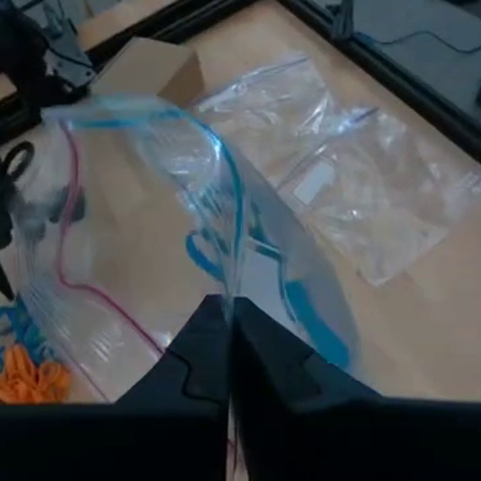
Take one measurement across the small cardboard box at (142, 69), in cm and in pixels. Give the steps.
True size: about 12.4 cm
Opposite edges: (108, 64), (202, 78)
Size in the image = sqrt((202 - 108)^2 + (78 - 64)^2) = 95 px
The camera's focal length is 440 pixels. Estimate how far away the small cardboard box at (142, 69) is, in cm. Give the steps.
Distance from the camera = focal length * true size / size in the image = 440 * 12.4 / 95 = 57.4 cm
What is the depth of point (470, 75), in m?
1.285
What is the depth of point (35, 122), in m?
0.633
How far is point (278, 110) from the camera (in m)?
0.513
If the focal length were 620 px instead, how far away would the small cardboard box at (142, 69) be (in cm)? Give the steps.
Distance from the camera = focal length * true size / size in the image = 620 * 12.4 / 95 = 80.9 cm
